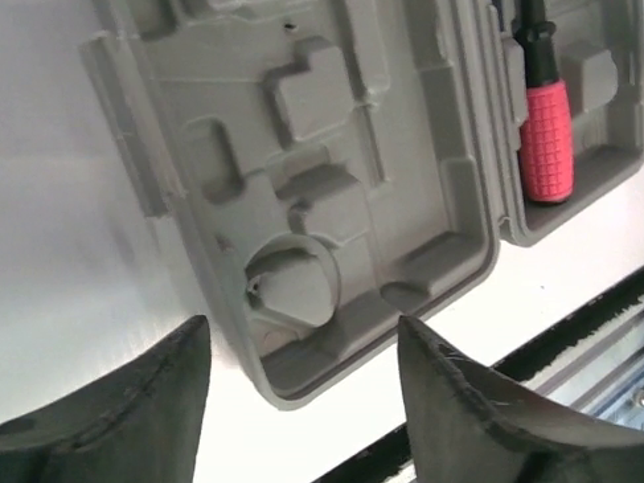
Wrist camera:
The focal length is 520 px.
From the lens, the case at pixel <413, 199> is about 20.7 cm away.
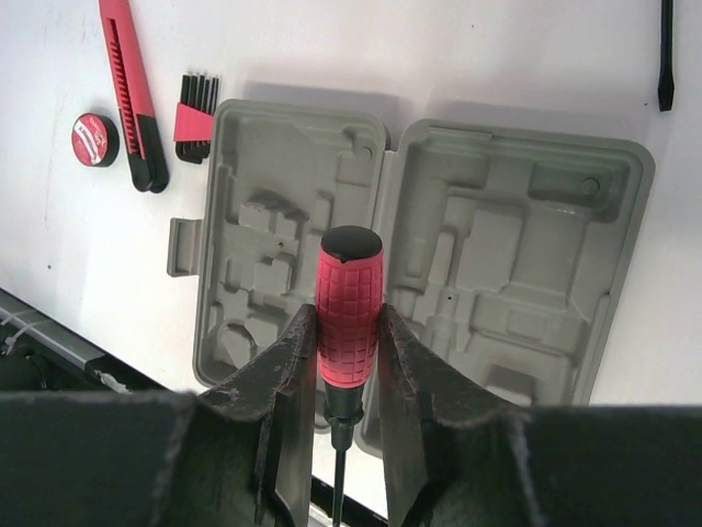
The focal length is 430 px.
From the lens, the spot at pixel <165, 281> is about 34.8 cm away.
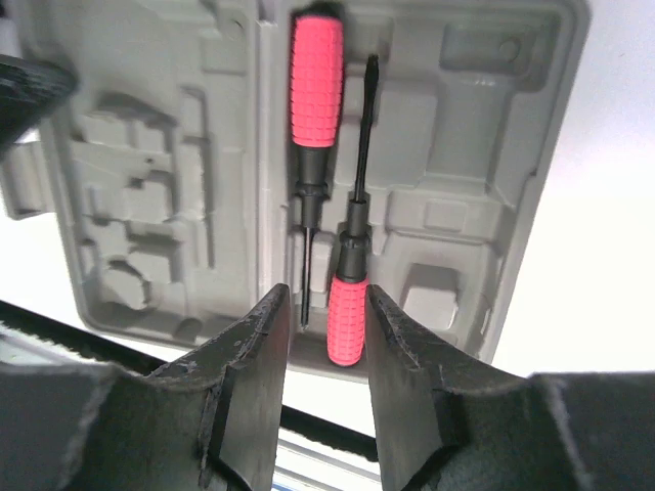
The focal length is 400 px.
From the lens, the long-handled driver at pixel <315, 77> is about 16.9 cm away.
